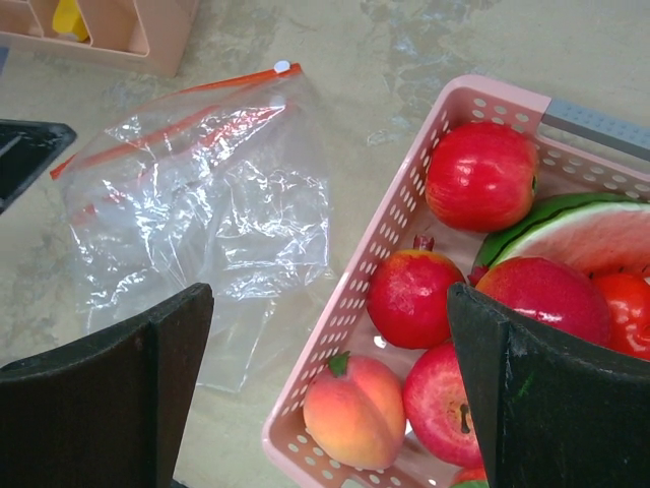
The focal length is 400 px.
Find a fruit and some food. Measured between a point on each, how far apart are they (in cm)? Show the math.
Fruit: at (352, 411), depth ≈ 26.4 cm
Food: at (411, 282), depth ≈ 27.0 cm
Gap across the image ≈ 9.4 cm
Depth gap = 27.0 - 26.4 = 0.6 cm
Straight-line distance = √(gap across the image² + depth gap²) = √(9.4² + 0.6²) = 9.4 cm
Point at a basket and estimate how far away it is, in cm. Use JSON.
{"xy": [472, 97], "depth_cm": 26.7}
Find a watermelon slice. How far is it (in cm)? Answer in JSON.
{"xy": [596, 233], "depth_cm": 25.1}
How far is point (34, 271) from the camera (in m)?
0.472
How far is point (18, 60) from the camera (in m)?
0.525
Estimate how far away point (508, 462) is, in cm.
9.9
